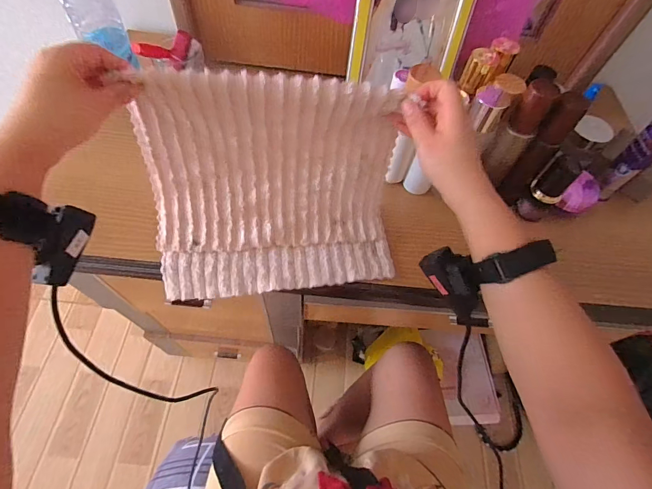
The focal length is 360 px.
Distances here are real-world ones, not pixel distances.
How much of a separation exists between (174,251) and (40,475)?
3.017ft

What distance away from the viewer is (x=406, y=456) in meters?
0.52

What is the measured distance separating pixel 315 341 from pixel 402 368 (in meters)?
0.48

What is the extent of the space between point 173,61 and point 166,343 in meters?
0.67

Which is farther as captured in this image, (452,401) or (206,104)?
(452,401)

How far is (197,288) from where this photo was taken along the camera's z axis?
0.46 metres

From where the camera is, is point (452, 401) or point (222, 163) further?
point (452, 401)

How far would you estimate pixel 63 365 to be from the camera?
1.05 meters

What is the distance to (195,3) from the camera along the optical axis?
556mm

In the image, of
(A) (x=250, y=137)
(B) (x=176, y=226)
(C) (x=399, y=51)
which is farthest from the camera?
(C) (x=399, y=51)

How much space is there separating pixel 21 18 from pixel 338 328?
1075mm

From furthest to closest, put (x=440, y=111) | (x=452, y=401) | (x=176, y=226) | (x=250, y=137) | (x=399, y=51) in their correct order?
(x=452, y=401), (x=399, y=51), (x=176, y=226), (x=250, y=137), (x=440, y=111)

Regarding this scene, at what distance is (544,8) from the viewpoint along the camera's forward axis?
0.55 metres

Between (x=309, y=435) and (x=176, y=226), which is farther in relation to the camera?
(x=309, y=435)

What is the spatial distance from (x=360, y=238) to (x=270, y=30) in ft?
1.30

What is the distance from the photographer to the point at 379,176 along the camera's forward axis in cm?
47.7

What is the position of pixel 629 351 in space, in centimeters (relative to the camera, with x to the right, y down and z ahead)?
(85.2, 30.0, 100.2)

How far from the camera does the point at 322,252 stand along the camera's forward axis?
1.570 feet

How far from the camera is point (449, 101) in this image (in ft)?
1.11

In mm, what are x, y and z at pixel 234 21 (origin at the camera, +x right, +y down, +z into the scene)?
(-151, -368, 588)

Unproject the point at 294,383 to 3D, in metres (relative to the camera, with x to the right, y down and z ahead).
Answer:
(-0.061, 0.268, 0.687)

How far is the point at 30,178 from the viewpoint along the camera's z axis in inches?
10.58

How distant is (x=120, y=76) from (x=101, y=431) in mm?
1014
